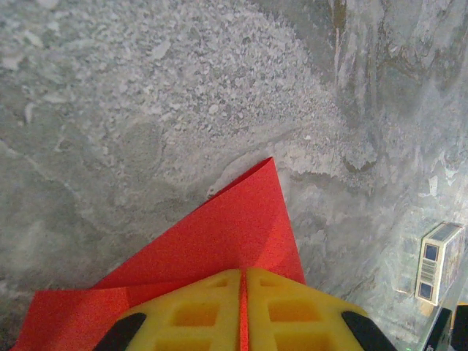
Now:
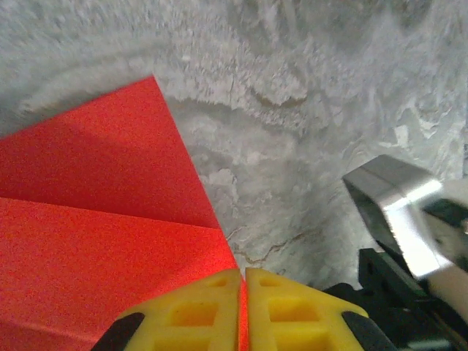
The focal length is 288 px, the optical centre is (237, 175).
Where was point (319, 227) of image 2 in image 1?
[373, 275]
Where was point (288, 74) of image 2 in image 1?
[367, 142]
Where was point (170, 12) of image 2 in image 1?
[303, 100]
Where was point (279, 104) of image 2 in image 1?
[359, 168]
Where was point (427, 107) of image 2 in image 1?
[451, 157]
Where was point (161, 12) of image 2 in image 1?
[297, 102]
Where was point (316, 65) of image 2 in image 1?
[385, 132]
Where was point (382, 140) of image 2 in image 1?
[420, 191]
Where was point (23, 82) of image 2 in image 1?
[212, 171]
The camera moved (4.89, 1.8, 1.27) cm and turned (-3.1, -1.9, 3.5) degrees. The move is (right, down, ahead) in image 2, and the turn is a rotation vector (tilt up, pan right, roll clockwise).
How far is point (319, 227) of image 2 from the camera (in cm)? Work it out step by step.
Same point in image 1: (373, 275)
Lens distortion: small
Corrected for the turn = (373, 275) rotated by (3.1, 1.9, -3.5) degrees = (388, 251)
Shift in x = 388 - 319 = 69 px
Pixels from centre = 388 - 237 = 151 px
Depth = (focal length * move right - pixels from centre * move ahead) / shift = (288 * 4.89 - 151 * 1.27) / 69 = (1408.32 - 191.77) / 69 = 1216.55 / 69 = 17.6 cm
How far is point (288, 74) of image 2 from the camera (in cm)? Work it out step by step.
Same point in image 1: (367, 142)
Lens distortion: small
Corrected for the turn = (367, 142) rotated by (3.1, 1.9, -3.5) degrees = (377, 117)
Shift in x = 377 - 288 = 89 px
Pixels from centre = 377 - 237 = 140 px
Depth = (focal length * move right - pixels from centre * move ahead) / shift = (288 * 4.89 - 140 * 1.27) / 89 = (1408.32 - 177.8) / 89 = 1230.52 / 89 = 13.8 cm
